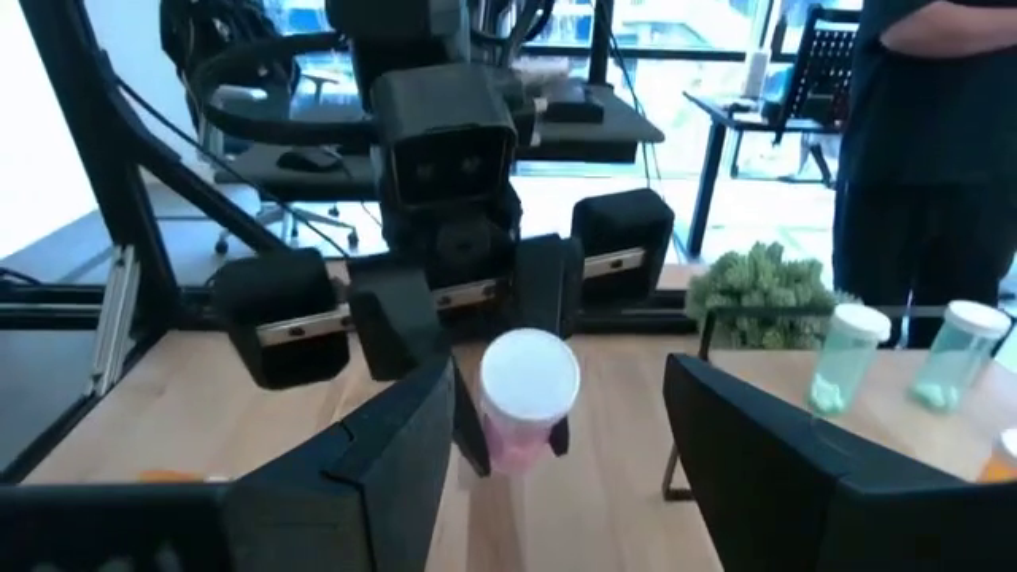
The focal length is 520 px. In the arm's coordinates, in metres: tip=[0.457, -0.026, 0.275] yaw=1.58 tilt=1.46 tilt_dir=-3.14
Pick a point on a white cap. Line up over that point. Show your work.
White cap: pixel (528, 364)
Going straight down, the gripper lands: below the picture
Error right in the picture: about -0.007 m
Error up in the picture: about 0.036 m
Picture right, in the arm's axes = (cos(yaw), sin(yaw)) = (cos(1.58), sin(1.58)) = (-0.009, 1.000)
Picture up, in the arm's axes = (-sin(yaw), cos(yaw)) = (-1.000, -0.009)
Move = error right * picture right + error up * picture up = -0.007 * (-0.009, 1.000) + 0.036 * (-1.000, -0.009) = (-0.036, -0.007) m
Target = tip + move = (0.457, -0.026) + (-0.036, -0.007) = (0.421, -0.033) m
Distance to move = sqrt((-0.036)^2 + (-0.007)^2) = 0.037 m
Already lined up (within 0.02 m)? 0.037 >= 0.02, so no
